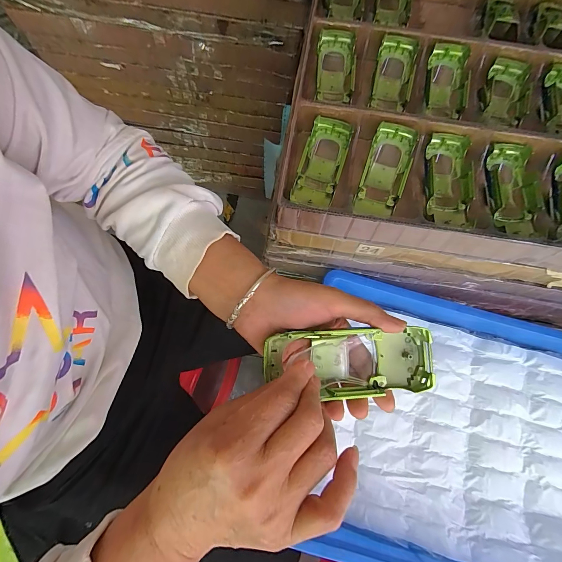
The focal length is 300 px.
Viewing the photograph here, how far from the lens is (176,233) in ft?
0.856

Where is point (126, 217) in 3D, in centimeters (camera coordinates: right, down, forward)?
(-13.8, -5.7, 27.2)

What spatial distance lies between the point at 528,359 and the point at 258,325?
0.505 m

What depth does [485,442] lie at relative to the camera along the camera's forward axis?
0.459m

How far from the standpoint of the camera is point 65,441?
0.294 meters

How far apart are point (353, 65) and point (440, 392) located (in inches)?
19.62

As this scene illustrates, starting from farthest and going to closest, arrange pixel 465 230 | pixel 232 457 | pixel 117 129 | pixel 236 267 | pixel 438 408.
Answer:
pixel 438 408
pixel 465 230
pixel 117 129
pixel 236 267
pixel 232 457

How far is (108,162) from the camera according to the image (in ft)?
0.878

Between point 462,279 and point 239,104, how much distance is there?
693 mm

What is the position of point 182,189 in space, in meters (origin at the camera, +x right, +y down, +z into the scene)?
(-0.086, -0.080, 0.264)

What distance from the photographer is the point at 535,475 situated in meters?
0.449

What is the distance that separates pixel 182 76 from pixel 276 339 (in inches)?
30.47

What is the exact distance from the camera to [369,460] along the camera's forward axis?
1.451 feet

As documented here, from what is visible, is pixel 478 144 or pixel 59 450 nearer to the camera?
pixel 59 450

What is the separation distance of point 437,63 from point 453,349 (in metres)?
0.436

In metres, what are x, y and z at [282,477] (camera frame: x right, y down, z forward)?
(0.001, 0.107, 0.165)

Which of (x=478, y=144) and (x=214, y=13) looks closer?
(x=478, y=144)

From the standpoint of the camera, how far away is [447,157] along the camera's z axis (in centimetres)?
41.2

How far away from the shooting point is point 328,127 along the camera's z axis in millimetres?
405

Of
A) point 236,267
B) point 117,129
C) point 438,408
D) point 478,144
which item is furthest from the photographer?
point 438,408

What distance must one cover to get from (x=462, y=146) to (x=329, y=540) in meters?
0.535

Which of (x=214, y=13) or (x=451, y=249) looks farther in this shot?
(x=214, y=13)

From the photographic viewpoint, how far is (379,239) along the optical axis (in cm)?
37.7
